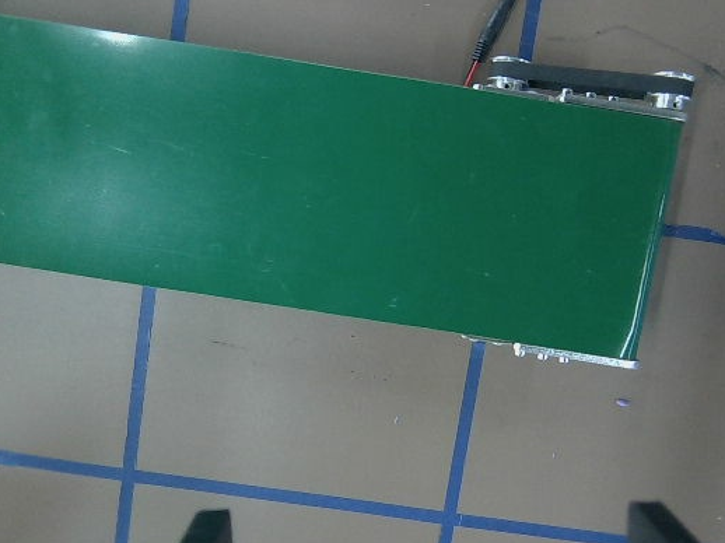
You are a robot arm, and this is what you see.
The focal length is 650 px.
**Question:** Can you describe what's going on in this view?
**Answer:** A long green conveyor-like surface stretches in from the left and ends toward the right, with a black belt running over pulleys at its far edge. It rests above a grey-brown surface marked with a grid of blue lines. Two dark, blurry tips poke in at the bottom edge, probably the gripper's fingers.

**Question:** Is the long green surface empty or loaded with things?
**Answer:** It's empty.

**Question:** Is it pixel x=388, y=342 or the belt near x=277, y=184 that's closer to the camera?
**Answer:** the belt near x=277, y=184

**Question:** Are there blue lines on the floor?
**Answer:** Yes, there are.

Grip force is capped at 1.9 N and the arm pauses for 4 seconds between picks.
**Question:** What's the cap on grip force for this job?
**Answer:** The grip force is capped at 1.9 N.

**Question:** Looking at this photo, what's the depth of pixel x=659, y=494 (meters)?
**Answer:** approx. 0.483 m

